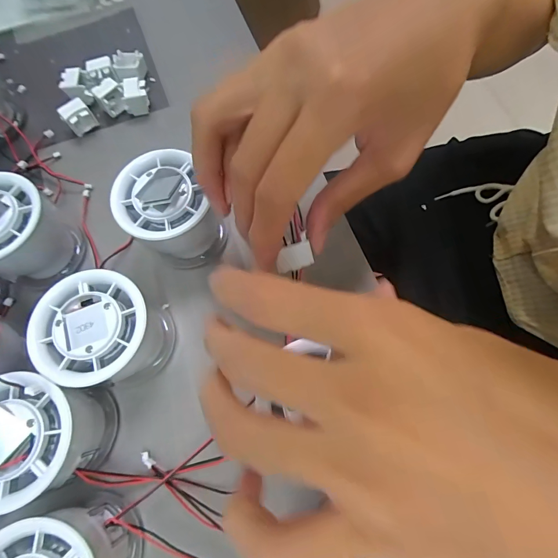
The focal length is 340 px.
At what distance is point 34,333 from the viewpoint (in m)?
0.168

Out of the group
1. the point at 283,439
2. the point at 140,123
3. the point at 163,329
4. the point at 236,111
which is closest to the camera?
the point at 283,439

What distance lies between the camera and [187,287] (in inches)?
8.92

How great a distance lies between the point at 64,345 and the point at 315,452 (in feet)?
0.439

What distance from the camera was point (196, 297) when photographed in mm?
224

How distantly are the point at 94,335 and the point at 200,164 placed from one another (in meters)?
0.097

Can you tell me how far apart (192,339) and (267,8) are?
3.717ft

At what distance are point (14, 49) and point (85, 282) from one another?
0.275 meters

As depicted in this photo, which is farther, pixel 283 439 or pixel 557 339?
pixel 557 339

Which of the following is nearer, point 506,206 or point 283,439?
point 283,439

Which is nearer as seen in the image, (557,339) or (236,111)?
(236,111)

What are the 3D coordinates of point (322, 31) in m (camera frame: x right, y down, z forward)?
(0.016, -0.091, 0.124)

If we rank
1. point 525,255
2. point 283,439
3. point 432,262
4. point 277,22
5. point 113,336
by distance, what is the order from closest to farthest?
point 283,439
point 113,336
point 525,255
point 432,262
point 277,22

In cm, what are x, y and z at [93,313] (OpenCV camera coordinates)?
(-9.3, 1.7, 16.9)

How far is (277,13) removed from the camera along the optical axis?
102.5 cm

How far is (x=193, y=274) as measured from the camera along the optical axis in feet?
0.748

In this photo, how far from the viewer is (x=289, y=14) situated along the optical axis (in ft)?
3.505

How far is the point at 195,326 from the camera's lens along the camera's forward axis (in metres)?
0.217

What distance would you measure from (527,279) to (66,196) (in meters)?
0.408

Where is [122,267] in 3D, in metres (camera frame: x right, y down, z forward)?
(-0.110, -0.008, 0.236)

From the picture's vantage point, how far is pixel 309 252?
6.78 inches

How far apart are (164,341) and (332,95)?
0.170 meters

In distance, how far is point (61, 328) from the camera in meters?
0.166
